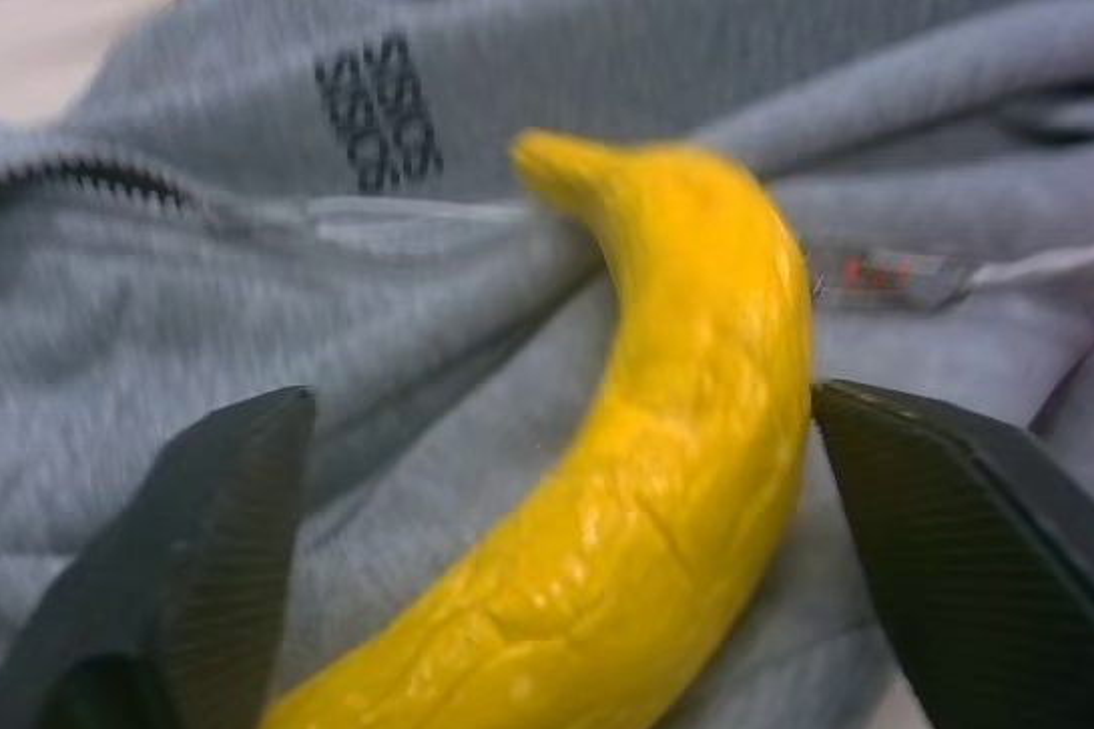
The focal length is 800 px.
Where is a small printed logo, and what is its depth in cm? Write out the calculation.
Position in the image: (370, 111)
Opposite edges: (355, 46), (402, 187)
Size in pixels = √((402 − 355)² + (187 − 46)²) = 149 px
Actual size ≈ 3.1 cm
Distance = focal length × actual size ÷ size in pixels = 800 × 3.1 ÷ 149 = 16.6 cm
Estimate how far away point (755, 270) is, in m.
0.098
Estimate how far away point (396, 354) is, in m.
0.130
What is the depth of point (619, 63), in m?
0.164
